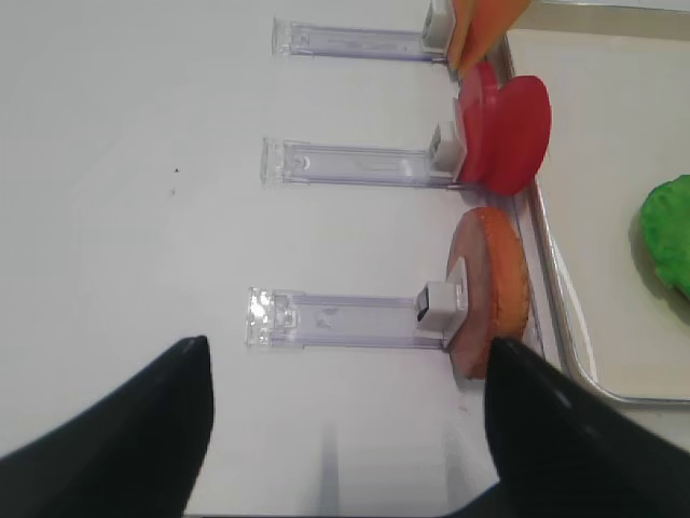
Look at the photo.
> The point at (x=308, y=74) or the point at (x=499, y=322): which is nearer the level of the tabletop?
point at (x=308, y=74)
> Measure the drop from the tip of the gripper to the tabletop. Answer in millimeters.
203
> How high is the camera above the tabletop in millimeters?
322
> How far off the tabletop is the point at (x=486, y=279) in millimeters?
85
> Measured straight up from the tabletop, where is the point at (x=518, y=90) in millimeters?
70
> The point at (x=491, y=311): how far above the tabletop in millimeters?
84
